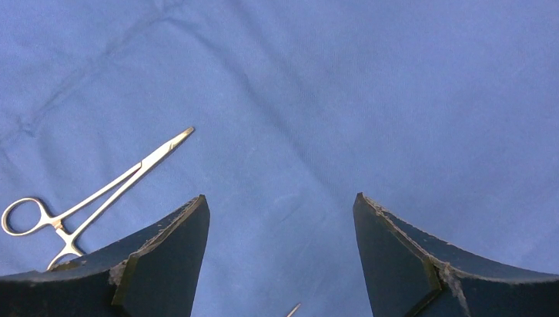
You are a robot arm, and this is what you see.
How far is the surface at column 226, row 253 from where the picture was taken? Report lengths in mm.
233 millimeters
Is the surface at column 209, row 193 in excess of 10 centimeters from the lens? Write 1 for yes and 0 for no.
1
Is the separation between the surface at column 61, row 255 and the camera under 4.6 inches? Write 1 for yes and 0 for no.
0
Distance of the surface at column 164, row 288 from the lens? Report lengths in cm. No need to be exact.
9 centimeters
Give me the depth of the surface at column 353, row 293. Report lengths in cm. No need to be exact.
24 centimeters
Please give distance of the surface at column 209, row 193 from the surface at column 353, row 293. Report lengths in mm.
125 millimeters
